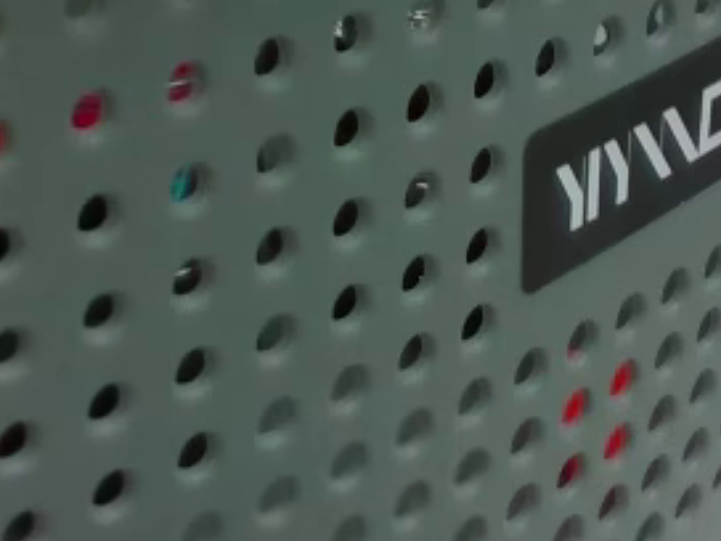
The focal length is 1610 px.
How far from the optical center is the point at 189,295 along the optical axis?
0.158 m

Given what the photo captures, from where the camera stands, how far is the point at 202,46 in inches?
5.77

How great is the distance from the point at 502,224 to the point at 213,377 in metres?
0.042

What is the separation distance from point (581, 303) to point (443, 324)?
2.6cm

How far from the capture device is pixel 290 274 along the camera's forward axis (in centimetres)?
16.6

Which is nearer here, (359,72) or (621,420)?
(359,72)

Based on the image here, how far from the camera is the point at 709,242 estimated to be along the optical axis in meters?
0.224

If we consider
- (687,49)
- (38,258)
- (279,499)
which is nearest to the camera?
(38,258)

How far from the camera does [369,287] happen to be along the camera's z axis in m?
0.175

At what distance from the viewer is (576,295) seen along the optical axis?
203 millimetres

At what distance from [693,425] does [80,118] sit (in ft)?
0.414

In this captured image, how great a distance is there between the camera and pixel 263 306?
16.5cm

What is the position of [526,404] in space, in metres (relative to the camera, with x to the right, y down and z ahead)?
(0.021, 0.017, 0.203)

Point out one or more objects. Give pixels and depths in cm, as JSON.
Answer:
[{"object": "grey-green storage bin", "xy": [269, 367], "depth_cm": 16.9}]

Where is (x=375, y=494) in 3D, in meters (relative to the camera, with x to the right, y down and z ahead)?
(0.002, 0.026, 0.189)

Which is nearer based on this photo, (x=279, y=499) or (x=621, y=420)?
(x=279, y=499)

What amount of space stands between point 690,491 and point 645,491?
0.048 feet

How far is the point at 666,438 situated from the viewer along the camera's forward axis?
235mm
